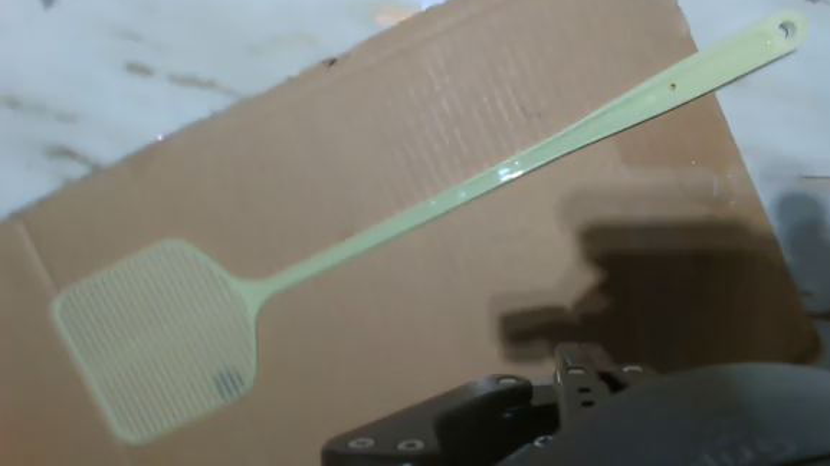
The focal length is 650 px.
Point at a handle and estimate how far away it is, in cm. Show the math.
Position in the image: (774, 35)
Endpoints: (256, 295), (805, 21)
Span in pixels = √((805 - 256)² + (295 - 21)²) = 614 px
True span ≈ 36.3 cm
Depth = focal length · true span / span in pixels = 650 · 36.3 / 614 = 38.4 cm
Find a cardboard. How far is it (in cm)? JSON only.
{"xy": [614, 252], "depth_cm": 39.0}
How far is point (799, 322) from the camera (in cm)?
38.8
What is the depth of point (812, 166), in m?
0.379
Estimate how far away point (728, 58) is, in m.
0.372
